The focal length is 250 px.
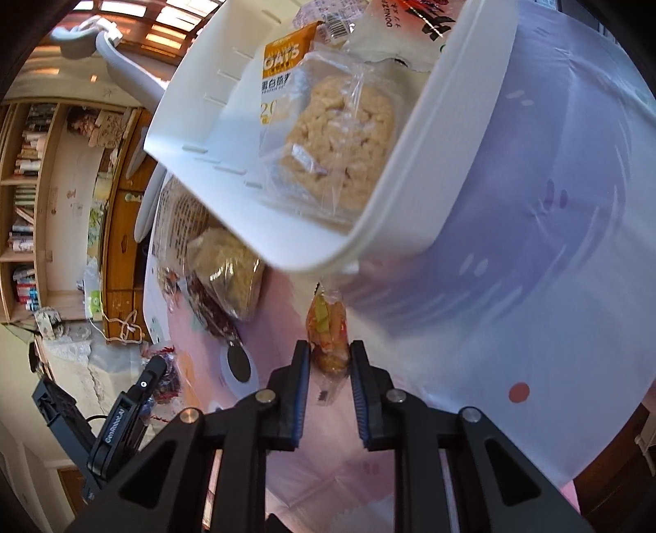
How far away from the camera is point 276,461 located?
0.686 ft

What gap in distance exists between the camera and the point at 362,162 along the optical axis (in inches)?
4.33

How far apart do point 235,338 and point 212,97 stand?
0.952 feet

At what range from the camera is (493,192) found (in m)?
0.102

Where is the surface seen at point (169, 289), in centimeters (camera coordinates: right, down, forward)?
(-20.8, 0.9, 28.0)

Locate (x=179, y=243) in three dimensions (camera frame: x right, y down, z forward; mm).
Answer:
(-145, -38, 210)

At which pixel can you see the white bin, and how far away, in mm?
[385,229], 54 mm

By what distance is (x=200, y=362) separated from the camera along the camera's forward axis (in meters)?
0.285

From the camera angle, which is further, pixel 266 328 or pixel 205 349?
pixel 205 349

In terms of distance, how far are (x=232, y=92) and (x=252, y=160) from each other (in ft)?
0.473

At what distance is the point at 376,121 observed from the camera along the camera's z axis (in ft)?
0.349

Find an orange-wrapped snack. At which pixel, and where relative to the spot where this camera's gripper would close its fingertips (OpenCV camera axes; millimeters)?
[328, 335], offset (-1, -12, -14)

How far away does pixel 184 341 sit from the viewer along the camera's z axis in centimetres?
31.2

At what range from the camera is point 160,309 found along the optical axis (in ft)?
1.237

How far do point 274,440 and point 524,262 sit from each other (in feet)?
0.427

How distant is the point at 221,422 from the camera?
6.8 centimetres

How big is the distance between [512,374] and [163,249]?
307mm

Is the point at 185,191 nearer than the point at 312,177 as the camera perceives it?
No
